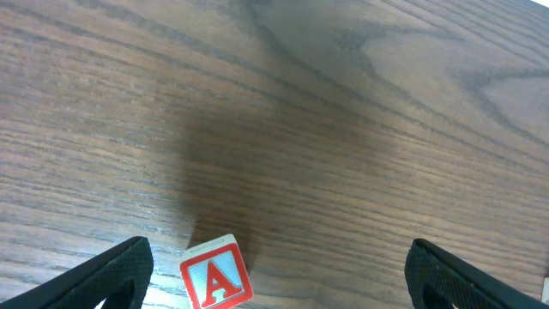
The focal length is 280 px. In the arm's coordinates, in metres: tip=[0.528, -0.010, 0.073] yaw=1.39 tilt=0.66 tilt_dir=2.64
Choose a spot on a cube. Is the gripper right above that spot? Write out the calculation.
Cube: at (216, 276)
Going straight down, the gripper lands at: (242, 230)
Error right in the image ≈ -0.016 m
Error up in the image ≈ -0.019 m
Image right, in the arm's axes = (cos(yaw), sin(yaw)) = (cos(1.39), sin(1.39)) = (0.180, 0.984)
Image up, in the arm's axes = (-sin(yaw), cos(yaw)) = (-0.984, 0.180)
Move = error right × image right + error up × image up = -0.016 × (0.180, 0.984) + (-0.019) × (-0.984, 0.180) = (0.016, -0.019) m
New position = tip + move = (0.528, -0.010) + (0.016, -0.019) = (0.544, -0.029) m
Length of the move = √(0.016² + (-0.019)²) = 0.025 m
Lined up (within 0.02 m)? 0.025 ≥ 0.02, so no
